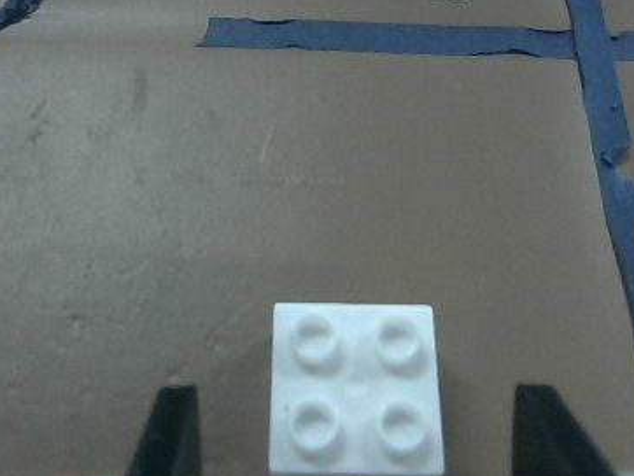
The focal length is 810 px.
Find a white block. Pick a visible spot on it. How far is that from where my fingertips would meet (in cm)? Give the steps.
Where the fingertips would meet: at (354, 427), depth ≈ 16.0 cm
White block: at (354, 366), depth ≈ 15.5 cm
Forward = object depth - fingertip depth = 15.5 - 16.0 = -0.5 cm
Right of the fingertips ≈ 0.0 cm
Down from the fingertips ≈ -1.4 cm
Straight-line distance = √(forward² + right² + down²) = √((-0.5)² + 0.0² + (-1.4)²) = 1.5 cm
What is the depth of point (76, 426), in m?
0.169
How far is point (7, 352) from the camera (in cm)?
17.7
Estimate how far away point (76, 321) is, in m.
0.181
